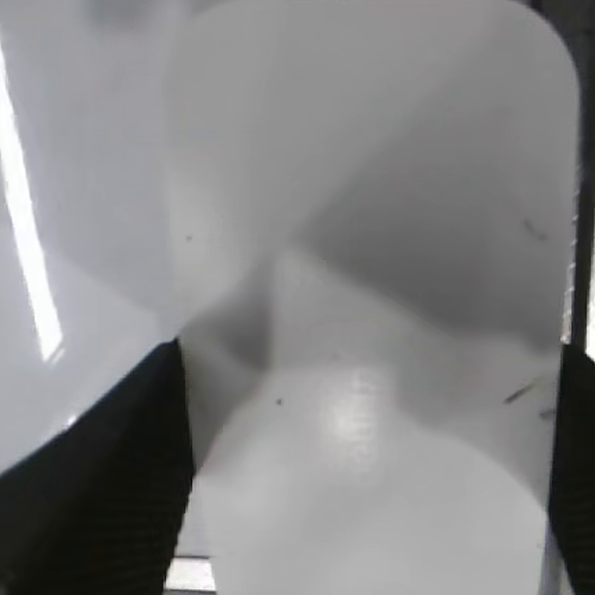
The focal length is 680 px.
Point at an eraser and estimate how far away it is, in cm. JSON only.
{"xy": [370, 271], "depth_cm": 10.6}
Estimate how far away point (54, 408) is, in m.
0.175
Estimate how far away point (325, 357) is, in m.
0.110
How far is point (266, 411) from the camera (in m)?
0.113
